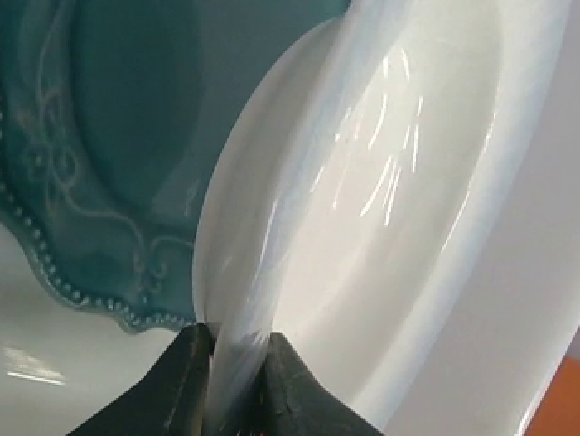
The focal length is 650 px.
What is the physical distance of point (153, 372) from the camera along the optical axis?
0.358ft

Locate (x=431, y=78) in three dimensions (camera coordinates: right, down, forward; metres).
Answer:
(0.041, -0.040, 0.197)

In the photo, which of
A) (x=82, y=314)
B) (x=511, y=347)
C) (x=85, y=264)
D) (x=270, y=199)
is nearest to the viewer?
(x=270, y=199)

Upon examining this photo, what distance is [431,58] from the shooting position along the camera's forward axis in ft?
0.62

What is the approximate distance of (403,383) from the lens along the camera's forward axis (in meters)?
0.23

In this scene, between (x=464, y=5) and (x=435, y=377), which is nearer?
(x=464, y=5)

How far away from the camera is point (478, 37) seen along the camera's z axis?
0.618 ft

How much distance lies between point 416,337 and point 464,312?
8.7 centimetres

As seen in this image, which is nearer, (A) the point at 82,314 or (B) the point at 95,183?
(B) the point at 95,183

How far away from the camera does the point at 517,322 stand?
0.30 meters

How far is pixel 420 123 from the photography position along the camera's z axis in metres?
0.21

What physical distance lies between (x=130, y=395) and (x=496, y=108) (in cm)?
15.7

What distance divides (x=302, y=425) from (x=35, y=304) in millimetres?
151

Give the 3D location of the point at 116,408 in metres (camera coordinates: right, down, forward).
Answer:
(-0.025, 0.028, 0.092)

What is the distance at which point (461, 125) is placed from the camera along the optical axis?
212mm

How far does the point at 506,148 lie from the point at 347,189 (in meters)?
0.06

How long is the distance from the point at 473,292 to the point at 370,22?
0.22 m

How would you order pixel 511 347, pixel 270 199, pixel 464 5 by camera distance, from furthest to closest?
pixel 511 347 > pixel 464 5 > pixel 270 199

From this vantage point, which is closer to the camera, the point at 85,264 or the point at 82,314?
the point at 85,264

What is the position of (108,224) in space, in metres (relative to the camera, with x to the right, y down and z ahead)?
(-0.058, 0.002, 0.206)

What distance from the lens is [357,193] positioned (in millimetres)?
202

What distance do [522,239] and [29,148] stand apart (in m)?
0.23

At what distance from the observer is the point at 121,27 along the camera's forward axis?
0.19 m
